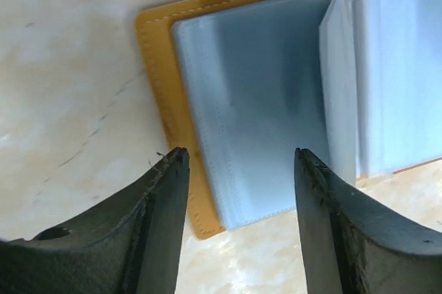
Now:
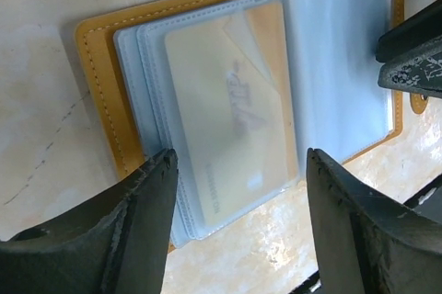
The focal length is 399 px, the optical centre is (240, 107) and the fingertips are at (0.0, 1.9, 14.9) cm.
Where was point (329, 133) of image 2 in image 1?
[398, 138]
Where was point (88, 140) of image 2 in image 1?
[141, 115]
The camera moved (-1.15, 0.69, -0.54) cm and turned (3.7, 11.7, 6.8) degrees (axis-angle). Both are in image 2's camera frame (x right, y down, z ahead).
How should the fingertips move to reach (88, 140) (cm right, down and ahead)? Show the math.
In image 1: (141, 115)
Lens distortion: small
Corrected for the turn = (141, 115) rotated by (-3.7, -11.7, -6.8) degrees = (51, 160)
Disparity in x = 51 − 88 = -37 px
Pixels from centre = 51 − 240 = -189 px
Depth = (focal length × move right − pixels from centre × move ahead) / disparity = (399 × (-1.15) − (-189) × (-0.54)) / (-37) = (-458.85 − 102.06) / (-37) = -560.91 / (-37) = 15.2 cm
Right of the camera = (x − centre x) × depth / focal length = (88 − 240) × 15.2 / 399 = -5.8 cm
Down from the camera = (y − centre y) × depth / focal length = (140 − 107) × 15.2 / 399 = 1.3 cm
From the fingertips = (right, down, depth) − fingertips = (-5.8, 1.3, 15.2) − (0.0, 1.9, 14.9) = (-5.8, -0.6, 0.3) cm
Would closing now pinch that exact spot? no
